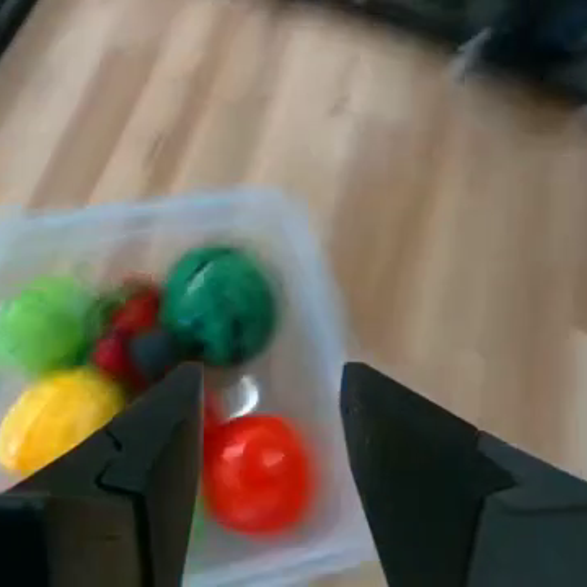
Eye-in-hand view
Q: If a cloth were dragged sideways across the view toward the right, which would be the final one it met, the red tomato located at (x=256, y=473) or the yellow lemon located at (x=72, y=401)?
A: the red tomato
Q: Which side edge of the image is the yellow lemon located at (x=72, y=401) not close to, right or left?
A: right
